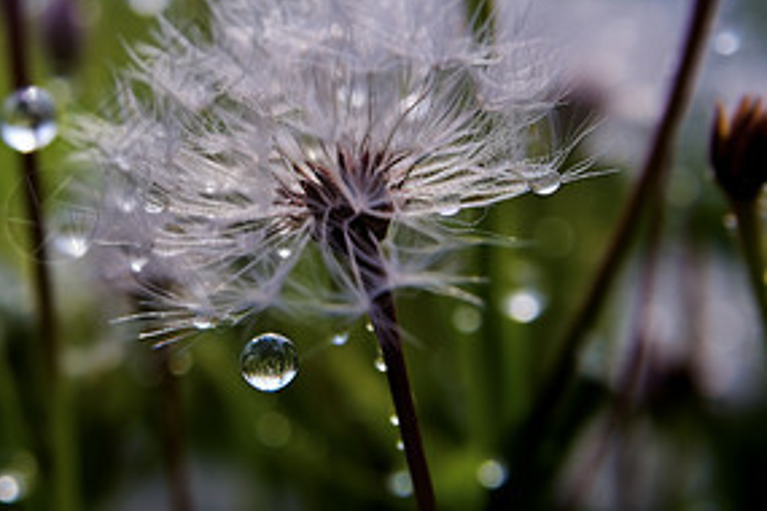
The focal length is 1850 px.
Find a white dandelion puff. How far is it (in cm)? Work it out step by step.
Pixel: (313, 149)
Opposite edges: (92, 219), (550, 73)
Span in the image = √((550 - 92)² + (219 - 73)²) = 481 px
Real span ≈ 4.2 cm
Distance from the camera = focal length · real span / span in the image = 1850 · 4.2 / 481 = 16.2 cm
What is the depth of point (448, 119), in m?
0.16
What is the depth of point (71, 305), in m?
0.27
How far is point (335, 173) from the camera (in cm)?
15.5
